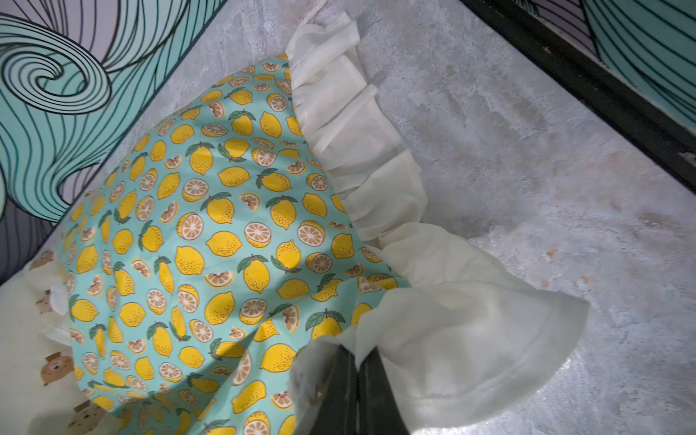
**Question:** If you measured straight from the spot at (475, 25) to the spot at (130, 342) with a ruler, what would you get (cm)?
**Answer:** 42.4 cm

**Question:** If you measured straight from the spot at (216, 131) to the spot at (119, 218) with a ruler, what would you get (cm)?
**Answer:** 11.3 cm

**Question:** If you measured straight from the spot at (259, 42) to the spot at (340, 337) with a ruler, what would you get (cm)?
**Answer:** 38.5 cm

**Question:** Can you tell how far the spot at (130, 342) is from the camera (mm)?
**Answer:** 211 mm

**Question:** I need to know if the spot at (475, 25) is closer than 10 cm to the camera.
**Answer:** No

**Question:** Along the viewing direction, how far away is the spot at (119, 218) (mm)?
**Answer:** 216 mm

